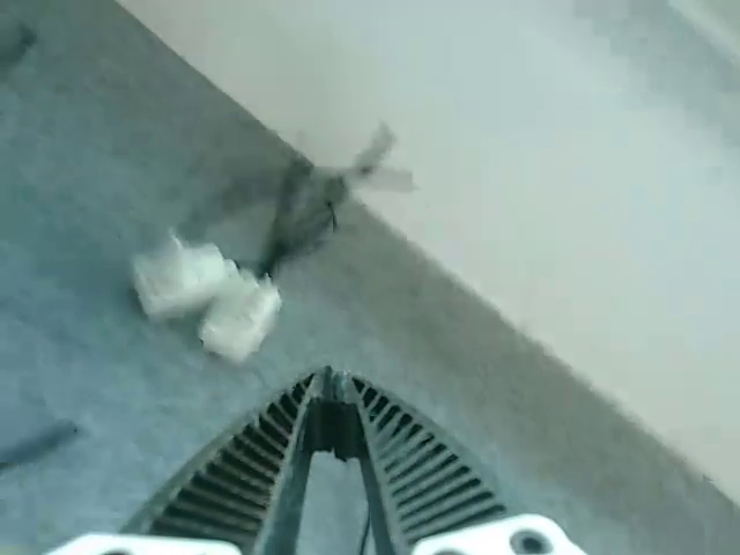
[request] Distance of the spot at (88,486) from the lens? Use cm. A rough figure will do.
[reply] I'd estimate 23 cm.
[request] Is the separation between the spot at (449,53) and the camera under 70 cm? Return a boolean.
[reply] True
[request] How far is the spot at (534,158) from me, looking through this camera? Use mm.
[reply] About 424 mm from the camera.
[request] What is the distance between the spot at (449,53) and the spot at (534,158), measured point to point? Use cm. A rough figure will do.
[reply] 11 cm or so.
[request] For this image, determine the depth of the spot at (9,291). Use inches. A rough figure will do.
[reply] Somewhere near 10 in.
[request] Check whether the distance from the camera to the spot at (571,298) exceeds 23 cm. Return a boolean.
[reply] True
